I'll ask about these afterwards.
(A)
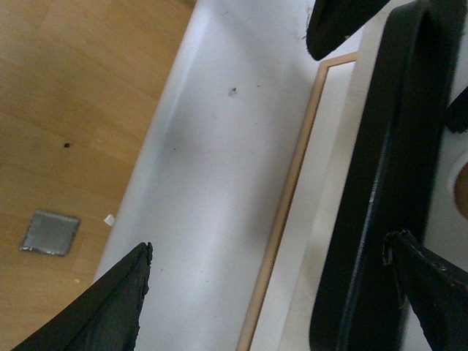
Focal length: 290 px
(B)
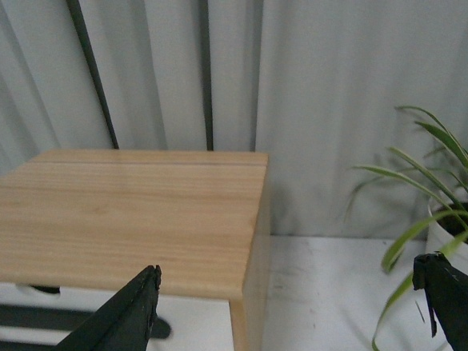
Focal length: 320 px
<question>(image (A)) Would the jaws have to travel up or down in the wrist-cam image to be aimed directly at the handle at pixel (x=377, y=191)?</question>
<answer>I'd say up.</answer>
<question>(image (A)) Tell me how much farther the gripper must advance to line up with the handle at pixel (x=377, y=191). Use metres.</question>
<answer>0.013 m.</answer>
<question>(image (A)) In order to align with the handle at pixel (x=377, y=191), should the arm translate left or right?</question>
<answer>Right.</answer>
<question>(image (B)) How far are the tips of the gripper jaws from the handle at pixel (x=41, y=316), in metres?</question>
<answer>About 0.267 m straight-line.</answer>
